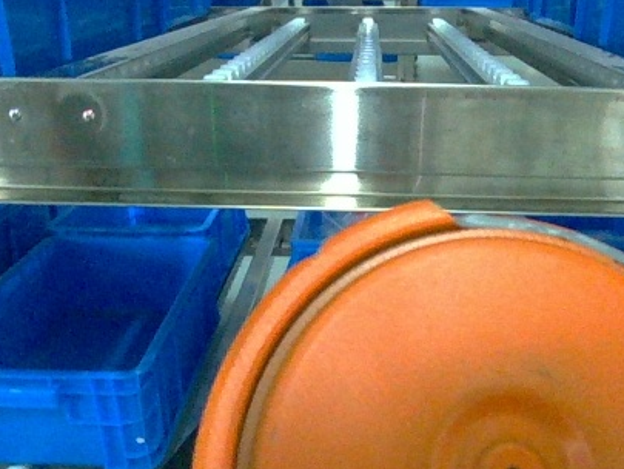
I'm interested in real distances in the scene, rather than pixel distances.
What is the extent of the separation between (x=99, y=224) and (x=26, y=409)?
1.885ft

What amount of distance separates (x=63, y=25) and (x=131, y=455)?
551mm

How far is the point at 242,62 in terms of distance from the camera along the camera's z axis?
2.436 feet

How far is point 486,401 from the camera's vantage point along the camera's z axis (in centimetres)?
14.3

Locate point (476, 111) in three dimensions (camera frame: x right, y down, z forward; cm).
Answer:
(12.2, -9.0, 45.0)

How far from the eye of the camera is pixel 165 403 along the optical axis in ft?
2.901

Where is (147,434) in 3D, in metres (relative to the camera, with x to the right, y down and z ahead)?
(-0.217, 0.264, 0.837)

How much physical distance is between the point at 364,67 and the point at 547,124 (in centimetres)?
30.6

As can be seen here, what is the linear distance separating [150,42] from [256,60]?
136 mm

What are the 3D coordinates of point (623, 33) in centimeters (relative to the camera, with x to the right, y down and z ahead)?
(36.0, -23.3, 69.0)

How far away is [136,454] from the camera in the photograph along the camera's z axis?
84.3 centimetres

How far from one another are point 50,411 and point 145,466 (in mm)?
144

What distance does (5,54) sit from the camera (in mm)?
510

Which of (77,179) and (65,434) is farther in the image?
(65,434)

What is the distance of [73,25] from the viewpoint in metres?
0.619

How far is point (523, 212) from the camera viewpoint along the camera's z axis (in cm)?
46.8

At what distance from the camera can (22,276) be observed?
1092 millimetres

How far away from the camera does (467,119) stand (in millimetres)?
453

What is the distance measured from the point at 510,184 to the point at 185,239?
2.669 feet
